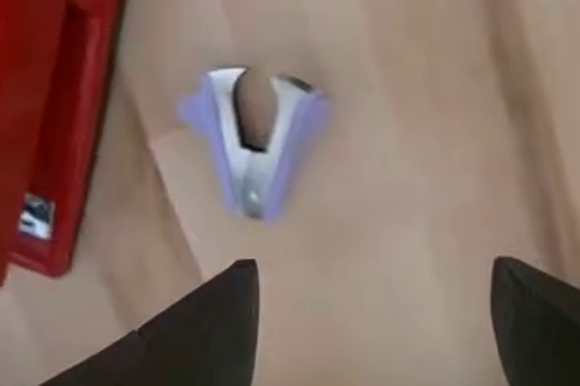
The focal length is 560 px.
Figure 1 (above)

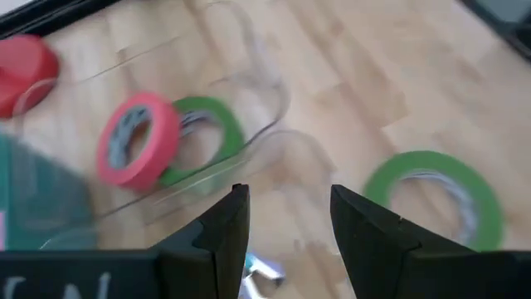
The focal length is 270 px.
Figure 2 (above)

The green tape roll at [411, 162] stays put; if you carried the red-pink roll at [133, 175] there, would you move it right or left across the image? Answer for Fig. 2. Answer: right
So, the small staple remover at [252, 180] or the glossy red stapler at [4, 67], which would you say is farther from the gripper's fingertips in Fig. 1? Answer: glossy red stapler
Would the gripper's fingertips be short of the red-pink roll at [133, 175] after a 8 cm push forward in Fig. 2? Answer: Yep.
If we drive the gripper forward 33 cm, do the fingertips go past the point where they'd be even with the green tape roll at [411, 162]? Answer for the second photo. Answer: Yep.
